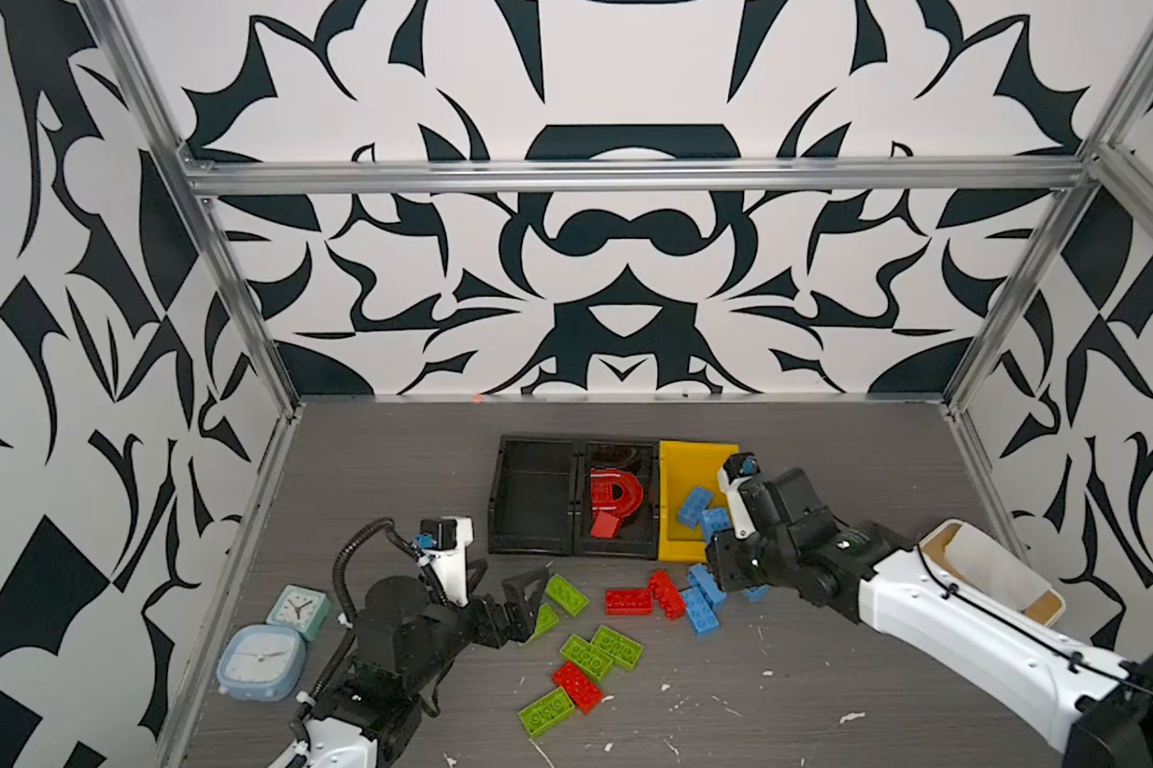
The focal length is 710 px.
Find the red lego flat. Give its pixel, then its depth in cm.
(620, 602), 97.7 cm
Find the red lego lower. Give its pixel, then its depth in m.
(586, 695), 0.898 m
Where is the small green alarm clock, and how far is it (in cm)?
(290, 608), 95.3 cm
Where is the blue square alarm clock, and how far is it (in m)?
(256, 663), 0.895 m
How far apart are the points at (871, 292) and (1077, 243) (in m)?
0.279
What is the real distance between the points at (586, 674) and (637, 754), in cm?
11.5
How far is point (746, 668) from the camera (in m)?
0.943
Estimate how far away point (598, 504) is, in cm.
108.3
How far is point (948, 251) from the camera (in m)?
1.075
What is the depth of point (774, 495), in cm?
66.7
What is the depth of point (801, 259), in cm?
108.5
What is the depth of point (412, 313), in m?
1.145
